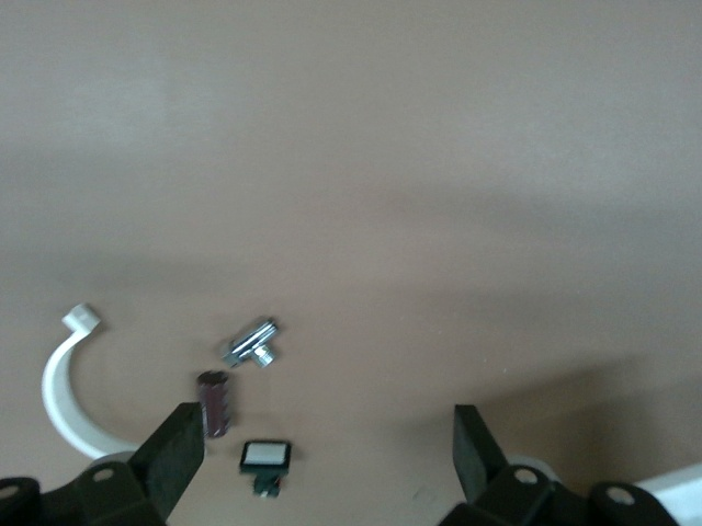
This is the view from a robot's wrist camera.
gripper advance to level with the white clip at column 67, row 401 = 25.4 centimeters.
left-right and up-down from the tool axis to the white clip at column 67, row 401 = Left: 28.1 centimeters, down: 9.6 centimeters.
